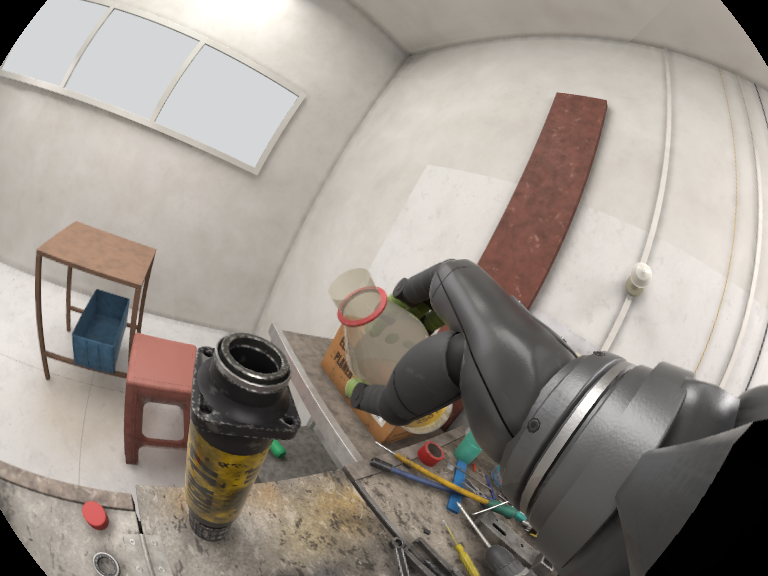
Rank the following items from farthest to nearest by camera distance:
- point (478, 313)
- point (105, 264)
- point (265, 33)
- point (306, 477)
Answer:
point (265, 33)
point (105, 264)
point (306, 477)
point (478, 313)

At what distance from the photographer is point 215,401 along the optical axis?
4.36 inches

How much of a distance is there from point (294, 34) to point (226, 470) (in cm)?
210.3

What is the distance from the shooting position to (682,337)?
0.377m

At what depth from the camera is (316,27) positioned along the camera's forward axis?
116.0 cm

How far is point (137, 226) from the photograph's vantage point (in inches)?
44.55

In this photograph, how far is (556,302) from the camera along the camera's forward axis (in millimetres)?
672

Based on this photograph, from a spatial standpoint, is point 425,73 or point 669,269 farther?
point 425,73

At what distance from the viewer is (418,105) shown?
134.7 centimetres

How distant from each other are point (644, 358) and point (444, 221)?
859mm

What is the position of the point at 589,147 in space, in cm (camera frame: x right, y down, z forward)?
(69.8, -47.7, 62.8)

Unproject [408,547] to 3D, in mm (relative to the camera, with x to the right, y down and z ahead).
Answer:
(35, 372, 253)

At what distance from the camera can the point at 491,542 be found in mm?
298

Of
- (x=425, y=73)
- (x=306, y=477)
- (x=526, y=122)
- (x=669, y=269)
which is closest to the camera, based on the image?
(x=306, y=477)

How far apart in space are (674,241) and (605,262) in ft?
0.840

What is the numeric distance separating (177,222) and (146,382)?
1.170 metres

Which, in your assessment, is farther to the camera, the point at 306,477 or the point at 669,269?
the point at 669,269

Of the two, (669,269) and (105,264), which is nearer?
(669,269)

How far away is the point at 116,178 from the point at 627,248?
2.393 metres

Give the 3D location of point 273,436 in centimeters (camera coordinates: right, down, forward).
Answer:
(-6.1, 8.1, 12.2)

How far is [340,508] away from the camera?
299mm

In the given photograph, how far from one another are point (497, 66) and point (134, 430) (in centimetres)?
230.8

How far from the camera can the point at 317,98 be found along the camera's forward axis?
1.470m
